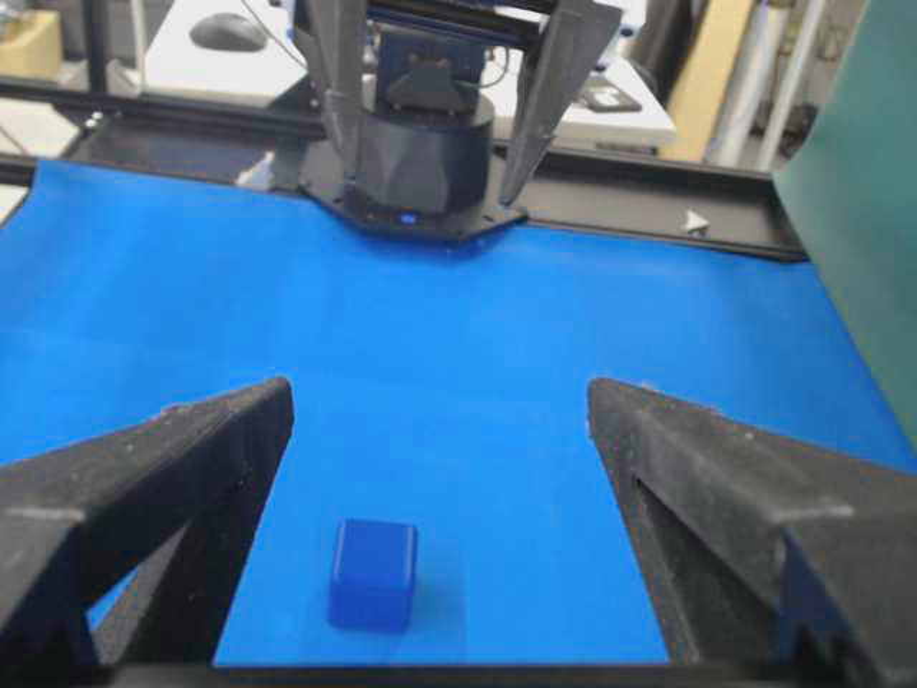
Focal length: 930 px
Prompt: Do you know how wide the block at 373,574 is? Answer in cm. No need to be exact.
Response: 4 cm.

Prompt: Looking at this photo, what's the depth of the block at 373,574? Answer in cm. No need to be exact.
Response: 44 cm.

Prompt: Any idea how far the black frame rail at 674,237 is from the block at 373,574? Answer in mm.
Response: 496 mm.

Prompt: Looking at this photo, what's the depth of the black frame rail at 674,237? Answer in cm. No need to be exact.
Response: 82 cm.

